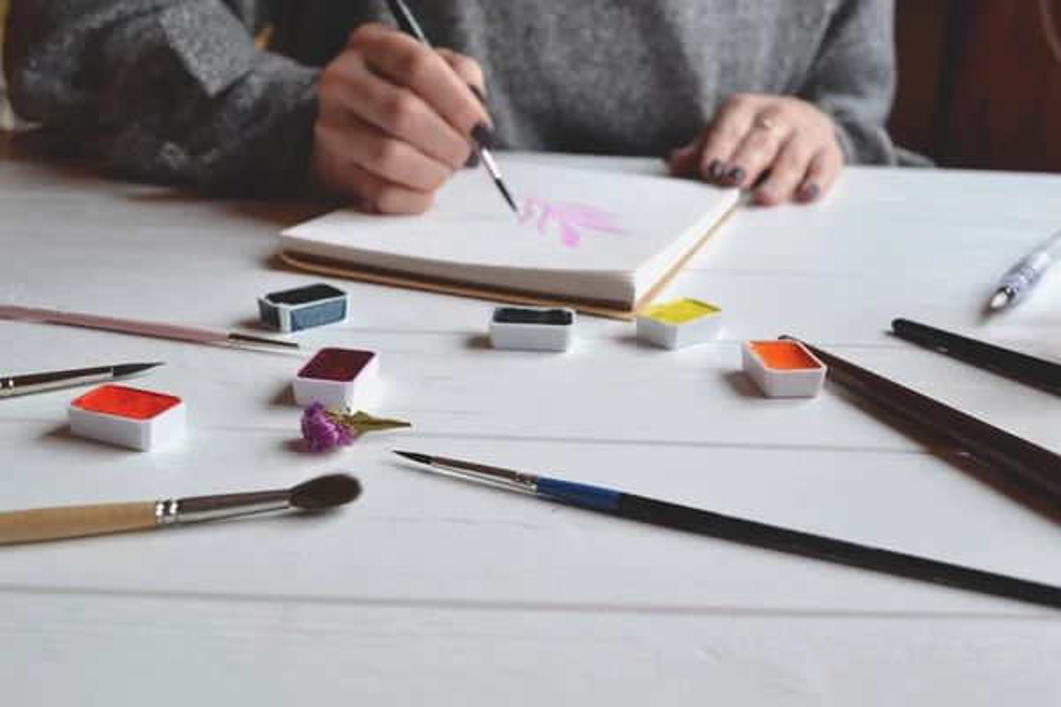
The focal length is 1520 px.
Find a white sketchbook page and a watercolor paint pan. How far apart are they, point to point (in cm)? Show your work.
White sketchbook page: at (533, 243), depth ≈ 51.9 cm
Watercolor paint pan: at (128, 416), depth ≈ 39.5 cm
Gap across the image ≈ 11.9 cm
Depth gap = 51.9 - 39.5 = 12.4 cm
Straight-line distance = √(gap across the image² + depth gap²) = √(11.9² + 12.4²) = 17.2 cm
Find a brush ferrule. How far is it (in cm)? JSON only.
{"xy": [220, 506], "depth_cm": 36.9}
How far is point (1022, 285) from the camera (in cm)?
50.7
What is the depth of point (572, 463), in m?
0.393
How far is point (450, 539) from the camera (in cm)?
36.7
